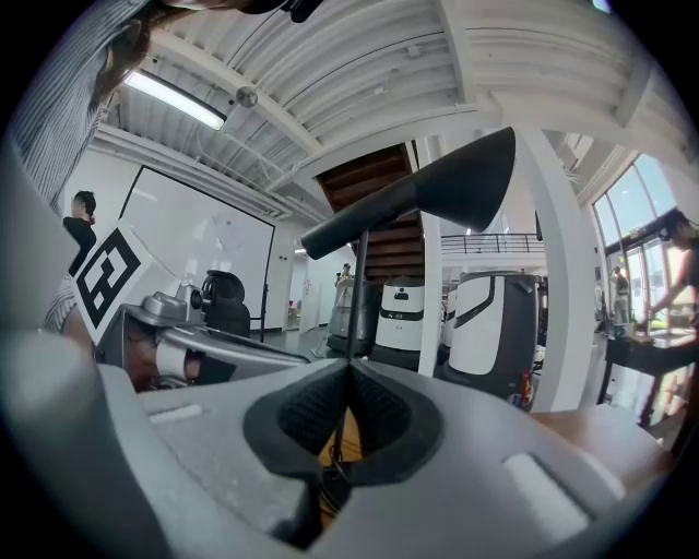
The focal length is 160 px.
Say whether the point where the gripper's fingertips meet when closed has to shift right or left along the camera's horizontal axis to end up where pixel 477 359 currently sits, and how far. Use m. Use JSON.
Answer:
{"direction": "right", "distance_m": 0.976}

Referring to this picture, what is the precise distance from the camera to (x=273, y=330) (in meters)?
3.18

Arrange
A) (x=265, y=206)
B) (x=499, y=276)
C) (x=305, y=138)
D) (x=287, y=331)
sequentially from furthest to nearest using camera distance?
(x=287, y=331) → (x=265, y=206) → (x=305, y=138) → (x=499, y=276)

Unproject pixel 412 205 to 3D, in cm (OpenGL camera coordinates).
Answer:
(6.5, 7.7, -16.0)

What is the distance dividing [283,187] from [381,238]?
1.83 meters

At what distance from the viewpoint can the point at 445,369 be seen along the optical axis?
1260 mm

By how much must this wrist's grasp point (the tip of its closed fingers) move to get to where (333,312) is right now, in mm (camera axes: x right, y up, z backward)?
(-265, -495, -2478)

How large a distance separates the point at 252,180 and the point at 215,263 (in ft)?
7.04

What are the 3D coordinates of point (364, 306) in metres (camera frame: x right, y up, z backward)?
(0.194, -0.399, -2.336)

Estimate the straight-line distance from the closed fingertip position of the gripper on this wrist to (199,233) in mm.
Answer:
1398

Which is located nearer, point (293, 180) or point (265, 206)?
point (293, 180)

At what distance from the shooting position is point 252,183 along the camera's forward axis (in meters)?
2.39

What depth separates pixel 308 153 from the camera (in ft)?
5.61

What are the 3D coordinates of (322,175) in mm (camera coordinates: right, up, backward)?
(-411, 1520, -2174)

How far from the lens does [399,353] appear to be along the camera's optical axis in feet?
5.76

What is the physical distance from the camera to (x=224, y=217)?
1.06m

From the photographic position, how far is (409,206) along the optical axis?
0.16 meters

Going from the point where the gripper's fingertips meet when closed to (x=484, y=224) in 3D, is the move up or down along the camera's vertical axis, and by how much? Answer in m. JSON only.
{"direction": "up", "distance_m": 0.115}

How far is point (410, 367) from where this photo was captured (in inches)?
65.09

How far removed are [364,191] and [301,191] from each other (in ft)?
3.75

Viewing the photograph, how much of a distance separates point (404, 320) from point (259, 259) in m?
1.63

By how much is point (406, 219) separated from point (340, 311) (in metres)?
1.68

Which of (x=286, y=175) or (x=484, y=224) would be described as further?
(x=286, y=175)

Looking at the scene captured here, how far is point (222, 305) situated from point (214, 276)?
0.17m

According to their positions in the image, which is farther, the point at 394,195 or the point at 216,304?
the point at 216,304

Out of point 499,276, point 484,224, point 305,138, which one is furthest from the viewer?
point 305,138

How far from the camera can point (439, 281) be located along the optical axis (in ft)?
3.73
